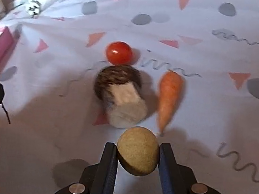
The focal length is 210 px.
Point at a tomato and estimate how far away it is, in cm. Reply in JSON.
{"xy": [119, 53], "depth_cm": 22.2}
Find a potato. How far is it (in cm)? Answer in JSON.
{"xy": [137, 151], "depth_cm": 11.1}
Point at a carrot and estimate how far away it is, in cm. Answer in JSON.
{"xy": [169, 98], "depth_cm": 17.4}
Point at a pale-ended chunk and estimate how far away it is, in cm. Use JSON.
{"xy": [126, 107], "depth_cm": 15.5}
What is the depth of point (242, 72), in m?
0.20
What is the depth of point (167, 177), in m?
0.09
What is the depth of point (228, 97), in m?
0.18
